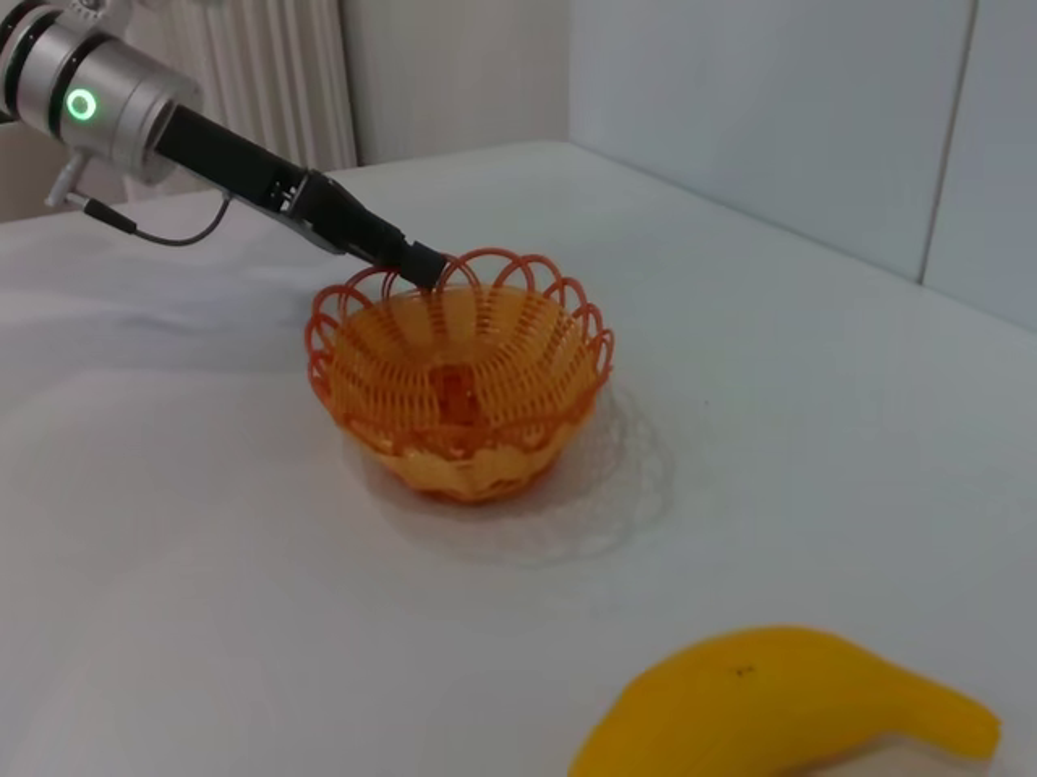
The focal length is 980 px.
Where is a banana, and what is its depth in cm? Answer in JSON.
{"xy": [762, 703], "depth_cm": 24.9}
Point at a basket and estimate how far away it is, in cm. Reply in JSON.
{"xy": [465, 381], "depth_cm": 44.4}
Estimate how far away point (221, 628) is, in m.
0.311
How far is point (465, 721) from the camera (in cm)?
27.4
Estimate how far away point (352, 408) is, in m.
0.389
